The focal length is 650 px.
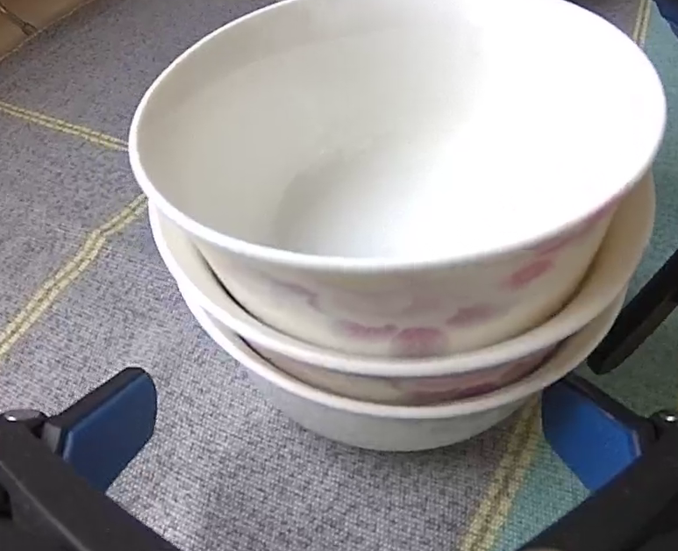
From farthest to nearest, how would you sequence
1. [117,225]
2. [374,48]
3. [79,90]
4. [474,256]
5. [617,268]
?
[79,90]
[117,225]
[374,48]
[617,268]
[474,256]

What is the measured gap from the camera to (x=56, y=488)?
76mm

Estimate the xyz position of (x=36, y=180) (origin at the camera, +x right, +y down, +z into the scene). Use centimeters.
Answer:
(-12.6, -3.8, 25.0)

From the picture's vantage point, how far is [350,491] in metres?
0.162

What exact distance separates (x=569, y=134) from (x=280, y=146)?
0.072 m

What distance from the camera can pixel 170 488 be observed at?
0.164m

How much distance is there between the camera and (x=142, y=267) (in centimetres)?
21.6

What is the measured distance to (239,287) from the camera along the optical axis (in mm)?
114

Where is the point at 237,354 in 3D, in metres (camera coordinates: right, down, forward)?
(-0.020, 0.015, 0.126)

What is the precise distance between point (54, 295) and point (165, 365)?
0.177 feet

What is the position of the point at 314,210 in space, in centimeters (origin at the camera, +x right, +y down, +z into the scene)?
(-0.6, -1.7, 16.9)

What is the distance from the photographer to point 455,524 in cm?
15.4

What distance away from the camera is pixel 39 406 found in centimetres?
17.9

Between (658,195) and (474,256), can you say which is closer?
(474,256)

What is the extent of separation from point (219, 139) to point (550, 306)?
0.086m

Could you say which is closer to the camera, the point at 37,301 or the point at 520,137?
the point at 520,137

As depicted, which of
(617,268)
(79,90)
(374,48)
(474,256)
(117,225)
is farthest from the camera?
(79,90)

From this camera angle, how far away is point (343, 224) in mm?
170

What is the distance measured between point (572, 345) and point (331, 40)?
3.89 inches

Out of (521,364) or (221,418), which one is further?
(221,418)

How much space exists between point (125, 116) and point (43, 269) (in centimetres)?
9.4

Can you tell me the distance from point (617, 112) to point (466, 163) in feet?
0.154

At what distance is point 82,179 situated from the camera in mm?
249
